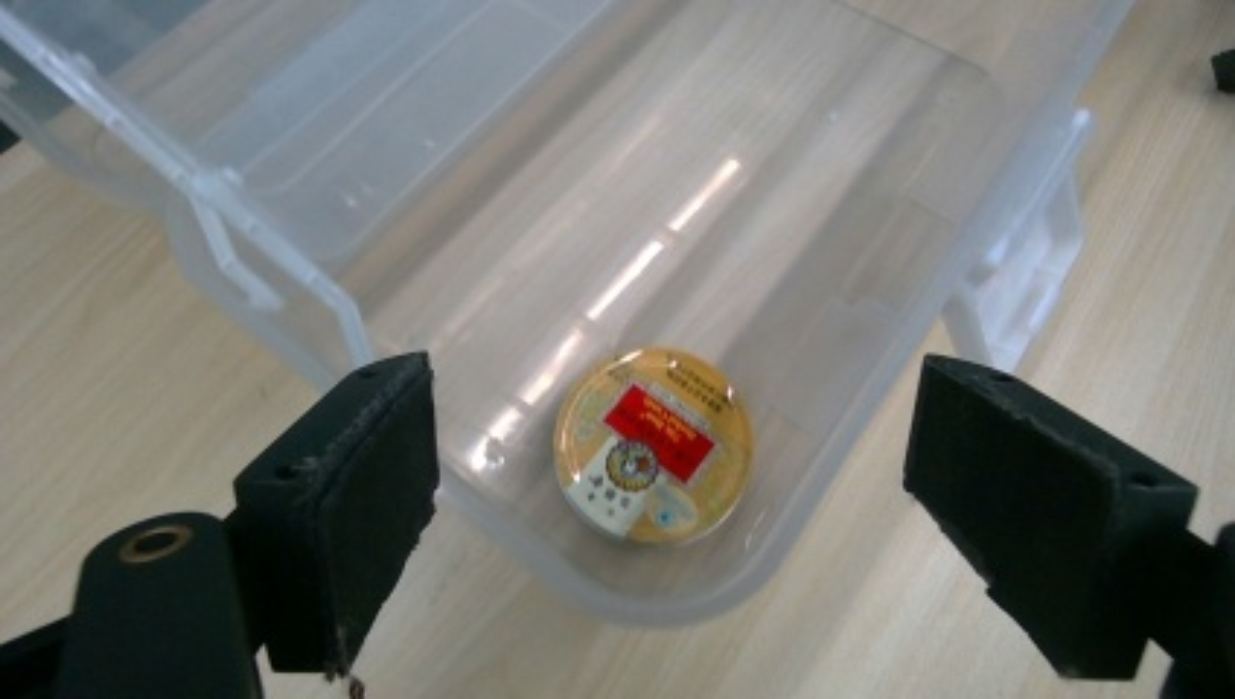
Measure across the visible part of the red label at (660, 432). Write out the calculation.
True size ≈ 3.6 cm
Edge pixels: (618, 400), (701, 464)
Size in the image = sqrt((701 - 618)^2 + (464 - 400)^2) = 105 px
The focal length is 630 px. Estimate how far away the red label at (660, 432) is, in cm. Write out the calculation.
Distance = focal length * true size / size in the image = 630 * 3.6 / 105 = 21.6 cm
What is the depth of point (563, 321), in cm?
26.6
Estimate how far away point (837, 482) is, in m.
0.238
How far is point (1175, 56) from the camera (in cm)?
31.7
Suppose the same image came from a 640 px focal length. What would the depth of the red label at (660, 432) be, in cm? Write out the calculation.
Distance = focal length * true size / size in the image = 640 * 3.6 / 105 = 21.9 cm
